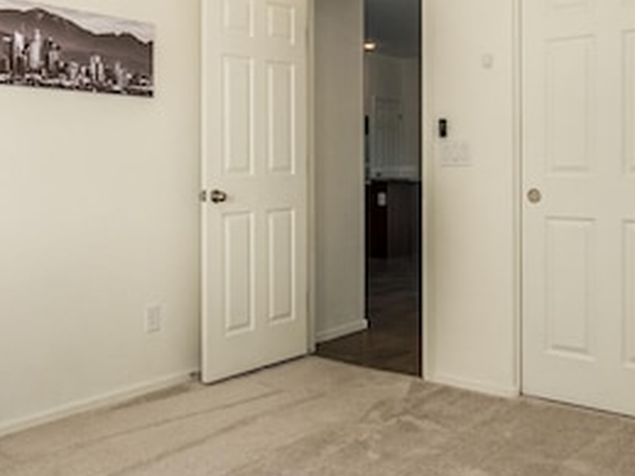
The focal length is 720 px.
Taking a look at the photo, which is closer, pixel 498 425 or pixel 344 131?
pixel 498 425

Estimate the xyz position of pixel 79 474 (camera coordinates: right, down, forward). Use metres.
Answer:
(-0.86, 0.84, 2.60)

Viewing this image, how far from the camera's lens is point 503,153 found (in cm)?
347

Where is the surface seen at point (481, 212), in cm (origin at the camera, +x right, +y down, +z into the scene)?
(79, -14, 356)

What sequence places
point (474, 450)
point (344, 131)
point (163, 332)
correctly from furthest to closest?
1. point (344, 131)
2. point (163, 332)
3. point (474, 450)

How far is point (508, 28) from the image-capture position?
11.1ft

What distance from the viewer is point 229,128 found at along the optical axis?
3692 mm

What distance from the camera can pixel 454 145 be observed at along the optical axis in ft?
11.8

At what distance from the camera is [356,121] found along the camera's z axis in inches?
189

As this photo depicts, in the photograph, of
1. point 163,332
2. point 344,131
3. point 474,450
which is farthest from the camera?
point 344,131

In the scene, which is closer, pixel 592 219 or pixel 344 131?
pixel 592 219

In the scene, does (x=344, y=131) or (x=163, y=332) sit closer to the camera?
(x=163, y=332)

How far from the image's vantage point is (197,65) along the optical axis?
369cm

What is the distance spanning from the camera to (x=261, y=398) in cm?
348

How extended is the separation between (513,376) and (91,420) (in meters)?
1.95

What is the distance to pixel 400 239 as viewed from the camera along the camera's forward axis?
816 cm

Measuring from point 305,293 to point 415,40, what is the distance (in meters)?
5.49

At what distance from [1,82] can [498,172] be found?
90.3 inches

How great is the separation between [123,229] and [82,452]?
3.44 ft

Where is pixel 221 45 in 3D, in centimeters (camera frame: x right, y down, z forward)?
(-50, -100, 361)

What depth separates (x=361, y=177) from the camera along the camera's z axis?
488 centimetres

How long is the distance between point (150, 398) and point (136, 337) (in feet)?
0.97

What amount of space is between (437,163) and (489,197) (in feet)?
1.03
